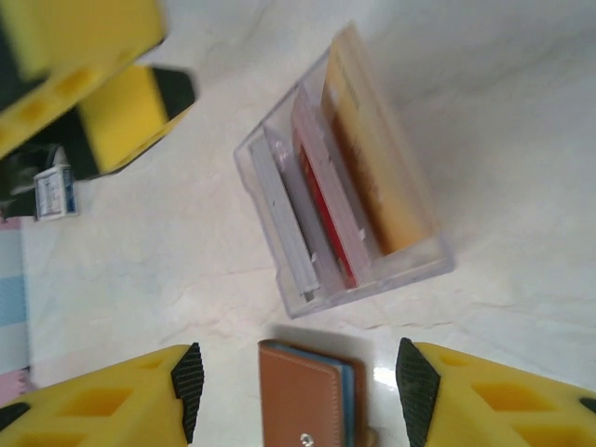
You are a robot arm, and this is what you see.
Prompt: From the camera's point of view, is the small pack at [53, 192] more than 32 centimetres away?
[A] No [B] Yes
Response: B

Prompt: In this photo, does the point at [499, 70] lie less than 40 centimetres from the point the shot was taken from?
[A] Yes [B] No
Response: A

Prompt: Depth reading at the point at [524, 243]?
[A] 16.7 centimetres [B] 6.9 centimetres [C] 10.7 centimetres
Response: A

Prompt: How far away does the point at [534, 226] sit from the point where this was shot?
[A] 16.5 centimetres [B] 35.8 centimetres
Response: A

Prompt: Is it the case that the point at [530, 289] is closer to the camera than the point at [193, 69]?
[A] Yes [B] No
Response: A

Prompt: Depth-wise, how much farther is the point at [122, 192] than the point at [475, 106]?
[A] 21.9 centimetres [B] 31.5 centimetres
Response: A

